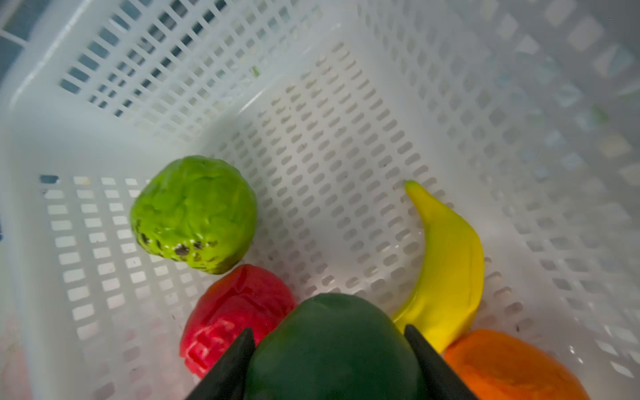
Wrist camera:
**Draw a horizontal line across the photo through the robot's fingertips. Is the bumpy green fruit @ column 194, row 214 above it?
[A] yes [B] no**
A

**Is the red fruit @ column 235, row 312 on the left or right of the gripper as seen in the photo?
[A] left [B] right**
A

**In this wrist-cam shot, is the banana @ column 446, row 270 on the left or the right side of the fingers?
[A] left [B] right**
B

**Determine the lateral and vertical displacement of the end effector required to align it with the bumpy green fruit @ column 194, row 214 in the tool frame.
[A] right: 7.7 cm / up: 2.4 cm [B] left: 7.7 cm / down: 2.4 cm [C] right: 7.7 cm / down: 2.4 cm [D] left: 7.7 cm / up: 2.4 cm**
D

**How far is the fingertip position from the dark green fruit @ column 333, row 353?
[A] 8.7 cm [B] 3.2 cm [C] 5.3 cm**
B

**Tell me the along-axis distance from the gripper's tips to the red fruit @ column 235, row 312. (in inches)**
0.9 in

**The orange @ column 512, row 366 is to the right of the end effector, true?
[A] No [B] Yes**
B

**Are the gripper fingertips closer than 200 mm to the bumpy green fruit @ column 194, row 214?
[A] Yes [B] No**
A

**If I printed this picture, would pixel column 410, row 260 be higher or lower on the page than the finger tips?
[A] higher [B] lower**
A

